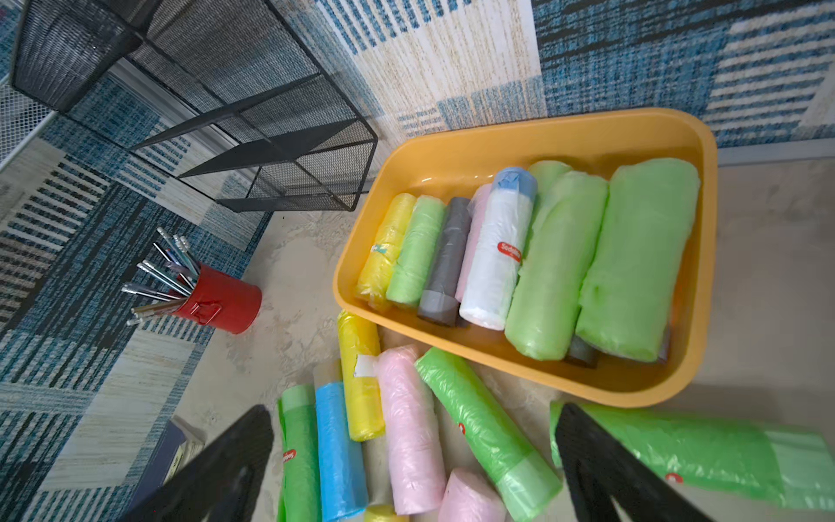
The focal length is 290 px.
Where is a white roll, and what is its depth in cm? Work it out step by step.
Position in the image: (494, 272)
Edges: (478, 241), (521, 252)
Span in pixels = sqrt((521 - 478)**2 + (252 - 241)**2) = 44 px
True span ~ 4.0 cm
Depth = focal length * true span / span in pixels = 290 * 4.0 / 44 = 26.4 cm
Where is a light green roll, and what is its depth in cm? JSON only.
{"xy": [637, 258], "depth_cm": 20.4}
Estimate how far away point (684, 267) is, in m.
0.223
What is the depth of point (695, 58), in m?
0.257
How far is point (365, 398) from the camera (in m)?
0.322
